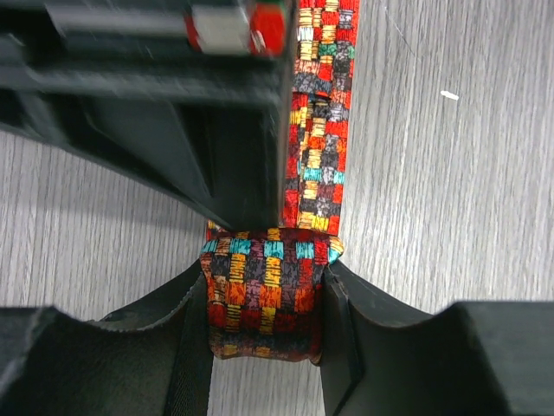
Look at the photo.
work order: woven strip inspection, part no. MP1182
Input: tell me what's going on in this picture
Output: a strip with a woven pattern in red, orange, yellow, black and turquoise has its folded or rolled end between two black gripper fingers. behind it is a grey surface with fine streaks. a dark, blurry object with a red and pale part covers the upper left.
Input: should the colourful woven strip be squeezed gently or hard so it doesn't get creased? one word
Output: gently
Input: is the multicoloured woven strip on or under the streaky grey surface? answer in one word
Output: on
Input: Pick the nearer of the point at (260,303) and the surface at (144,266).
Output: The point at (260,303).
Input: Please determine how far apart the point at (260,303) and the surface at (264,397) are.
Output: Around 7.2 centimetres.
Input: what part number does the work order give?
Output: the part number is MP1182.
